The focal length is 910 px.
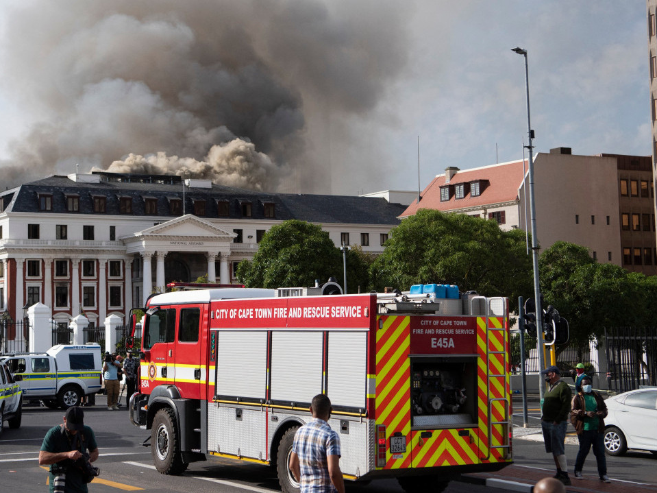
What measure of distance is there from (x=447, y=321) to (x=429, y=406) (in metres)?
1.19

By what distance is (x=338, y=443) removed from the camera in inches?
322

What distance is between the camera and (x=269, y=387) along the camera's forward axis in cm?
1360

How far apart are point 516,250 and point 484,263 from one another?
14.9 ft

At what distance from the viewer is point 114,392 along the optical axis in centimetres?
3079

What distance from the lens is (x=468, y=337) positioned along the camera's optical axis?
41.7ft

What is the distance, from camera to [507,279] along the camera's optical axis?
53666 mm

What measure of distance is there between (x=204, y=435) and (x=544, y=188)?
68.6 meters

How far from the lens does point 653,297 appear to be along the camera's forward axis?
51.8 metres

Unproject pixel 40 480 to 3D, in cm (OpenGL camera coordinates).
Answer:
(-474, -384, -1482)

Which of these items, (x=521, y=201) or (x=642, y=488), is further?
(x=521, y=201)

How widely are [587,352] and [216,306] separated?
41.5m

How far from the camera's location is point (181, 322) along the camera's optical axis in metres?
15.9

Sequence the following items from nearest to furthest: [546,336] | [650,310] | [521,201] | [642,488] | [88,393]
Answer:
[642,488], [546,336], [88,393], [650,310], [521,201]

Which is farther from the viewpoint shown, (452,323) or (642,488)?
(642,488)

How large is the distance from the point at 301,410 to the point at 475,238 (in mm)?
42645

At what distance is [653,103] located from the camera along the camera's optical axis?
199 feet

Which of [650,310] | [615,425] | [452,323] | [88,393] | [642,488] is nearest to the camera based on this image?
[452,323]

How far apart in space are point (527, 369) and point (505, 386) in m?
36.2

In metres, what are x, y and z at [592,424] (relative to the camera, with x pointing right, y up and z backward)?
(4.47, -3.01, -15.62)

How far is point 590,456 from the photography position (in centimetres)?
1987

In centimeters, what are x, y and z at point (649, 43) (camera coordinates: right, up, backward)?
(2081, 1315, -6007)

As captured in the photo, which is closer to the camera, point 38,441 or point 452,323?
point 452,323
